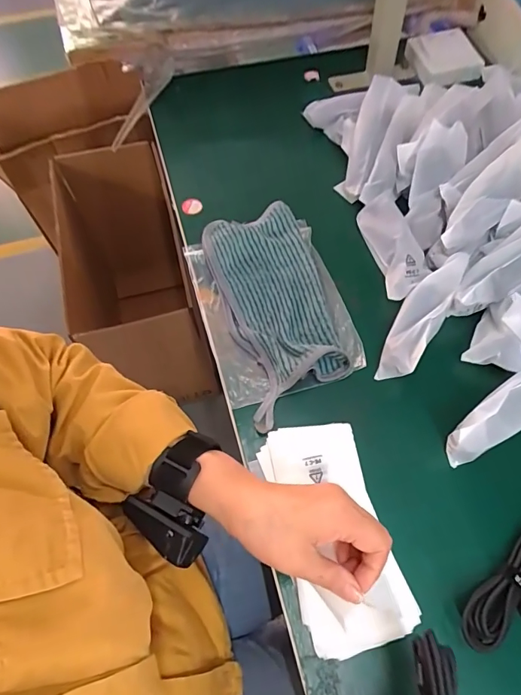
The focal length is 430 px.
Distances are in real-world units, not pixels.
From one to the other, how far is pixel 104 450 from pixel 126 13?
607mm

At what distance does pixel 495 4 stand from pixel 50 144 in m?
1.032

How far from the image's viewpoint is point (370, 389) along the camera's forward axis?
1.385 feet

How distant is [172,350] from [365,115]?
0.632 metres

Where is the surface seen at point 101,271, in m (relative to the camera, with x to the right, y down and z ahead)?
(-0.476, -0.218, 1.380)

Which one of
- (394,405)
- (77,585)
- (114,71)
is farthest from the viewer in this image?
(114,71)

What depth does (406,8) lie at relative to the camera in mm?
611

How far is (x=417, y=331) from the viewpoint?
0.415 metres

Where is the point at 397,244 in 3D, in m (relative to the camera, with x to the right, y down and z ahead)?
(0.150, -0.109, 0.472)

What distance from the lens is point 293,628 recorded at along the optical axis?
316 millimetres

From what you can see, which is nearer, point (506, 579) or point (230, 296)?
point (506, 579)

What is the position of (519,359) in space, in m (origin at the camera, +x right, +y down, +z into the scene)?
(0.253, 0.012, 0.403)

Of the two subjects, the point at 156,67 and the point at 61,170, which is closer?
the point at 156,67

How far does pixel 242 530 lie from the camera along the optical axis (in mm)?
282

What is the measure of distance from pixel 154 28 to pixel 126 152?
55.1 cm

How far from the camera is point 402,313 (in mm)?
442

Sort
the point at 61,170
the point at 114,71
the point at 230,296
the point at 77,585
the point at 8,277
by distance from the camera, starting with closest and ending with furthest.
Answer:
the point at 77,585 < the point at 230,296 < the point at 61,170 < the point at 114,71 < the point at 8,277

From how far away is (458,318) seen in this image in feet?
1.483

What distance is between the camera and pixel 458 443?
14.06 inches

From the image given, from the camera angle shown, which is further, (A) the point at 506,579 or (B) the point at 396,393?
(B) the point at 396,393

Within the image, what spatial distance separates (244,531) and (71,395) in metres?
0.165

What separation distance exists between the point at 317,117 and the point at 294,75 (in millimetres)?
123

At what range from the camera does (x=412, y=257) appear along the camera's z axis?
0.454 m
